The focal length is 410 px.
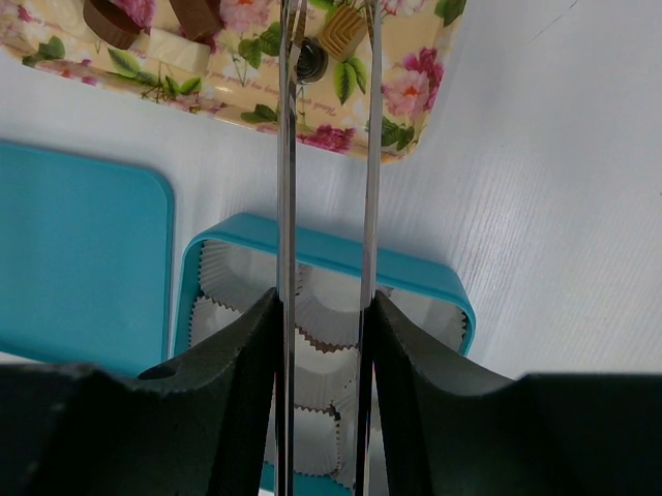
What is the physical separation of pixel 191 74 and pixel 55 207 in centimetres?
15.8

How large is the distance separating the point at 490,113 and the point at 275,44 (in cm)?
14.3

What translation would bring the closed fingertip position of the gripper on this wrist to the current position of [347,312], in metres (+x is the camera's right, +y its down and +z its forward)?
(0.013, 0.027, 0.130)

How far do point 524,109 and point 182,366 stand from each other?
25.1 centimetres

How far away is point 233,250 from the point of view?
0.289 m

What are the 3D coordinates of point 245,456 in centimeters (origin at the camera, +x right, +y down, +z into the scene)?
(-1.7, 4.1, 7.9)

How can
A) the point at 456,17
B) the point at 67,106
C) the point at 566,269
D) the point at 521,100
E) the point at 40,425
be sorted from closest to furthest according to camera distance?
the point at 40,425
the point at 456,17
the point at 521,100
the point at 566,269
the point at 67,106

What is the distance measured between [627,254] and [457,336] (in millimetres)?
125

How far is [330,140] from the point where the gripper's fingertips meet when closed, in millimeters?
143

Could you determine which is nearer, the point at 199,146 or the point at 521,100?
the point at 521,100

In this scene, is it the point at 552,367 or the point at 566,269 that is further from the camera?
the point at 552,367

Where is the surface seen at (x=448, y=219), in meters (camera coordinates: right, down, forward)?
(0.079, -0.019, 0.275)

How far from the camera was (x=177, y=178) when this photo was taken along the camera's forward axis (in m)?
0.296

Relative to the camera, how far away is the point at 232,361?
79 millimetres

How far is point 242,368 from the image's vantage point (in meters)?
0.079

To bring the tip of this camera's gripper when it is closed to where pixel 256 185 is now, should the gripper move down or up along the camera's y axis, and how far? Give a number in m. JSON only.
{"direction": "up", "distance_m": 0.062}

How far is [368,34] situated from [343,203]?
107mm

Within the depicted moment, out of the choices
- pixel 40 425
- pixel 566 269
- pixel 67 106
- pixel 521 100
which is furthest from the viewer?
pixel 67 106

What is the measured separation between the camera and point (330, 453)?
0.309 metres

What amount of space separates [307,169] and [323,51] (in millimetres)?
75

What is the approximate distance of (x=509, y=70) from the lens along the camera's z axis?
0.244m

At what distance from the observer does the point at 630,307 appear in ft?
0.896

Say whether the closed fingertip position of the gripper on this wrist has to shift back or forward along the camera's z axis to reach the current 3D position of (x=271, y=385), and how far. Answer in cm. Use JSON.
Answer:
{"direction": "back", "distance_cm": 3.7}

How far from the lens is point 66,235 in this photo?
32.3cm

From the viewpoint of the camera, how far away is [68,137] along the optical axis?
300 millimetres

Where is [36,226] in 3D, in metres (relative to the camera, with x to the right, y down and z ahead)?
(-0.240, -0.017, 0.325)
